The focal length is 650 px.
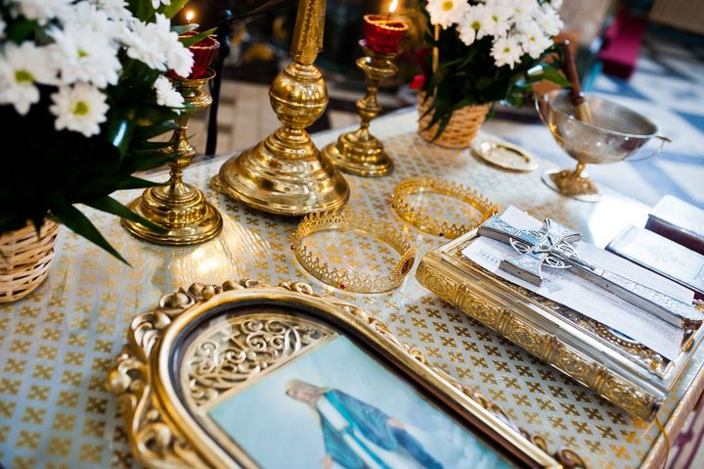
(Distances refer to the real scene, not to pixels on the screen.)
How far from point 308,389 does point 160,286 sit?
0.29 m

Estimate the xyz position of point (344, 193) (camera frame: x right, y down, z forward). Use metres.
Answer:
(-0.01, -0.07, 1.17)

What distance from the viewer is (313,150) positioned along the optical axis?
1158mm

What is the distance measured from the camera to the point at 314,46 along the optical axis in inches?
42.9

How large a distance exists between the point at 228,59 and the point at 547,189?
2626mm

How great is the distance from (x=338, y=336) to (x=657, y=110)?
4.31 m

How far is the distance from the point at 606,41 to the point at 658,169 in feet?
6.22

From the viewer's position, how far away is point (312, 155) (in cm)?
115

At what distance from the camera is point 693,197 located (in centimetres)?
315

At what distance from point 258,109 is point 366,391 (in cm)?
262

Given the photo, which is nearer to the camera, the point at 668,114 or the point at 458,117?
the point at 458,117

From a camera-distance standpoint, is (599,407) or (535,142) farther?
(535,142)

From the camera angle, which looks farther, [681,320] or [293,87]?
[293,87]

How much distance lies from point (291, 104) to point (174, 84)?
0.25 m

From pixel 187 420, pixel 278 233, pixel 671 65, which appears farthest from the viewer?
pixel 671 65

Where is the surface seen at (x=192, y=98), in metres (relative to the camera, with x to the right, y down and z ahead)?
(-0.22, -0.19, 0.90)

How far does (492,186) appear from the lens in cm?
139

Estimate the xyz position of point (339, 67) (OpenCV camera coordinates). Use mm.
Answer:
(-72, -981, 3791)

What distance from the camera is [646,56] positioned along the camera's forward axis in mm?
6027

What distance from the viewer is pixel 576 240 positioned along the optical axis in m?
1.04

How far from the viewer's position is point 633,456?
78cm

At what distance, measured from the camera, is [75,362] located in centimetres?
74

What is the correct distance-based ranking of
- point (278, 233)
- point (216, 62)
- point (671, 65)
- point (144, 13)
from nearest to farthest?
1. point (144, 13)
2. point (278, 233)
3. point (216, 62)
4. point (671, 65)
